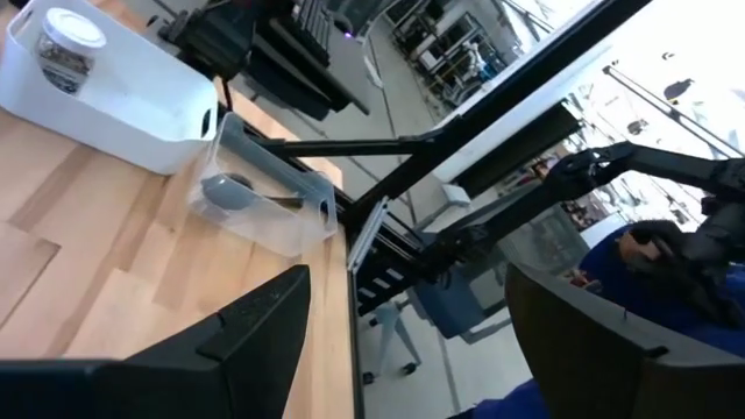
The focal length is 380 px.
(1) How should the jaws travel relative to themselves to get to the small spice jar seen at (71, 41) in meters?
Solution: left 0.286, up 0.086 and forward 0.272
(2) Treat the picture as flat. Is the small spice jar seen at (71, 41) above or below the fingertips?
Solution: above
